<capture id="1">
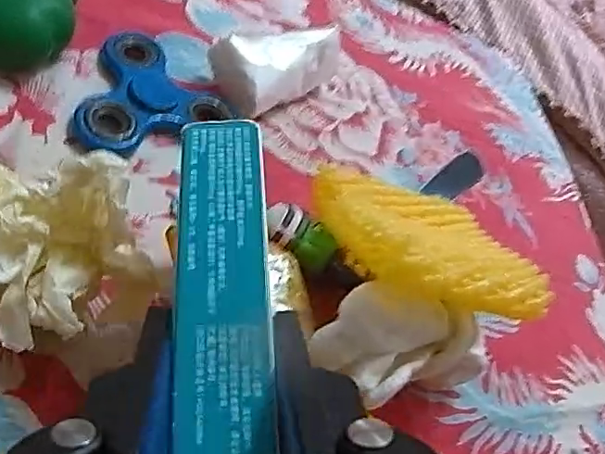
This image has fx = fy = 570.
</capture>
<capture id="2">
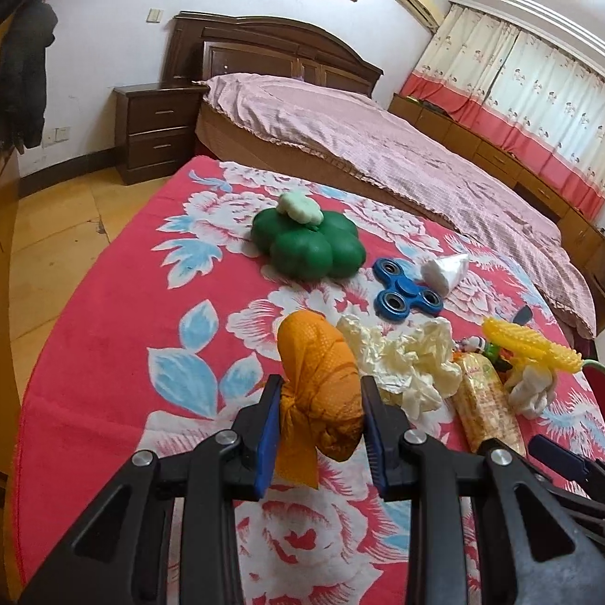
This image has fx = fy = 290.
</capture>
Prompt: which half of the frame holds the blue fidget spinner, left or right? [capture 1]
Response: left

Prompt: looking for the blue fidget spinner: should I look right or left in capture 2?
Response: right

